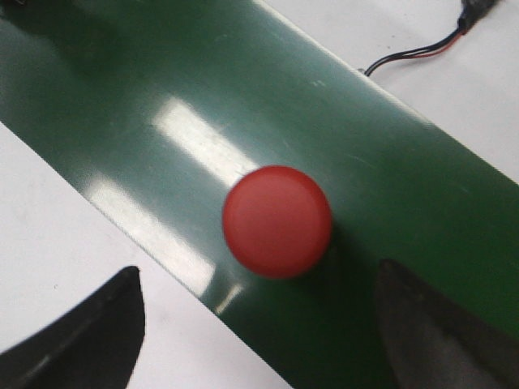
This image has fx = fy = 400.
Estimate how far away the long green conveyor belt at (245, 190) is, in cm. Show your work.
Real size ≈ 14.4 cm
Edge pixels: (180, 281), (339, 61)
Apparent size = √((339 − 180)² + (281 − 61)²) = 271 px
Distance from the camera = focal length × real size / apparent size = 400 × 14.4 / 271 = 21.3 cm
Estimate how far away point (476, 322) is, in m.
0.08
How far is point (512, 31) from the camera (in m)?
0.28
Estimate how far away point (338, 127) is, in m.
0.21
